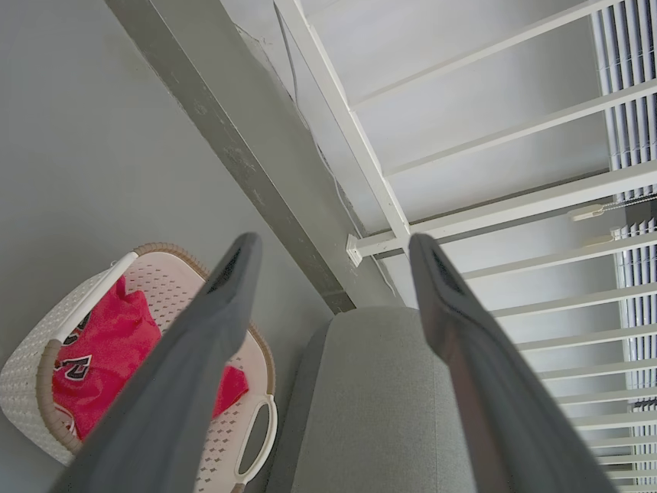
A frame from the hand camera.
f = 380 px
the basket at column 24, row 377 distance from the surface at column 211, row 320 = 35 cm.
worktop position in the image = No worktop in view.
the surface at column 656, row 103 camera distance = 70 cm.
